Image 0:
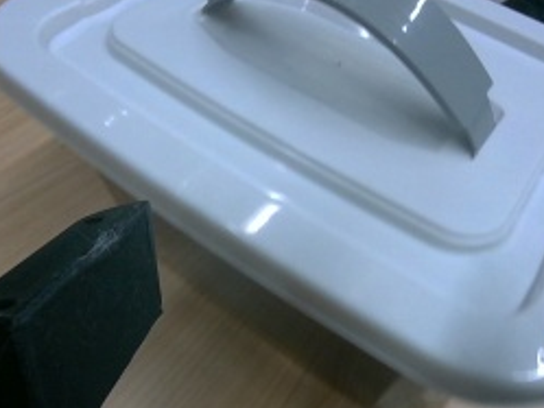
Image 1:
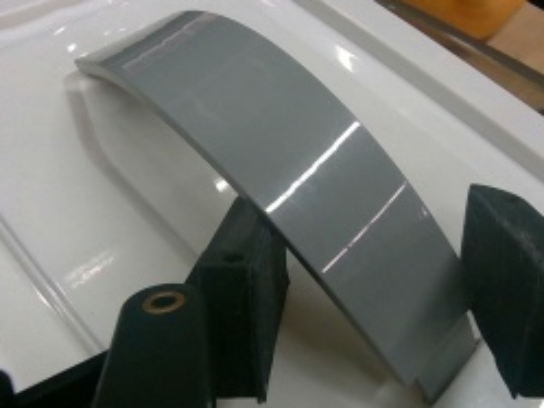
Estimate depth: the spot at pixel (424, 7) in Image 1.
About 387mm
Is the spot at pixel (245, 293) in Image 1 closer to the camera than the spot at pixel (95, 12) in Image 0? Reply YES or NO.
YES
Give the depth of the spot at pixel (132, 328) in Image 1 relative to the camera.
About 63mm
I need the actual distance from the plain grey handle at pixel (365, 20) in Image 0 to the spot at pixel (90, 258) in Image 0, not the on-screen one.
About 107mm
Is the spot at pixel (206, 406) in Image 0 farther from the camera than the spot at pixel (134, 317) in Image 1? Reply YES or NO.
YES
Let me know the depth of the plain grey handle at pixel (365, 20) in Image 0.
About 142mm
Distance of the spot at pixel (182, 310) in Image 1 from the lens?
About 65mm
